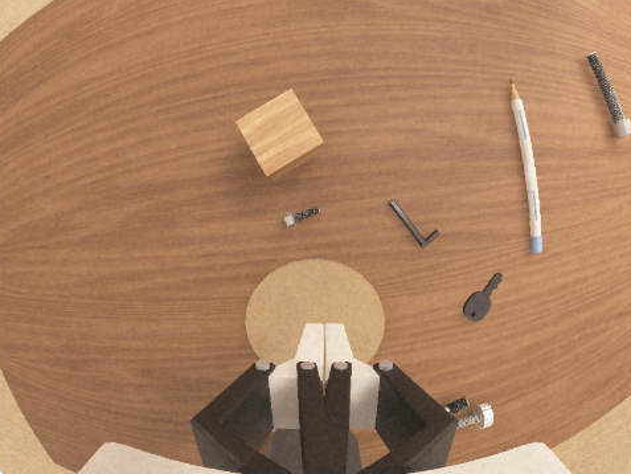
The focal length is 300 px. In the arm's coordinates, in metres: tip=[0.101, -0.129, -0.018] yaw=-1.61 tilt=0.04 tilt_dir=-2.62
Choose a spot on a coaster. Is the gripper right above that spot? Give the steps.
Coaster: at (312, 302)
Where the gripper would land: (322, 300)
Gap right in the picture: about -0.006 m
Gap up in the picture: about -0.001 m
Picture right, in the arm's axes = (cos(yaw), sin(yaw)) = (cos(-1.61), sin(-1.61)) = (-0.039, -0.999)
Picture up, in the arm's axes = (-sin(yaw), cos(yaw)) = (0.999, -0.039)
Move = gap right * picture right + gap up * picture up = -0.006 * (-0.039, -0.999) + (-0.001) * (0.999, -0.039) = (-0.001, 0.006) m
New position = tip + move = (0.101, -0.129) + (-0.001, 0.006) = (0.100, -0.123) m
Distance to move = sqrt((-0.001)^2 + 0.006^2) = 0.006 m
Lined up (within 0.02 m)? 0.006 < 0.02, so yes
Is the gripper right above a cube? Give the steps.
Cube: at (281, 135)
Where the gripper would land: (322, 300)
Gap right in the picture: about -0.023 m
Gap up in the picture: about 0.102 m
Picture right, in the arm's axes = (cos(yaw), sin(yaw)) = (cos(-1.61), sin(-1.61)) = (-0.039, -0.999)
Picture up, in the arm's axes = (-sin(yaw), cos(yaw)) = (0.999, -0.039)
Move = gap right * picture right + gap up * picture up = -0.023 * (-0.039, -0.999) + 0.102 * (0.999, -0.039) = (0.103, 0.019) m
New position = tip + move = (0.101, -0.129) + (0.103, 0.019) = (0.204, -0.110) m
Distance to move = sqrt(0.103^2 + 0.019^2) = 0.105 m
Lined up (within 0.02 m)? 0.105 >= 0.02, so no
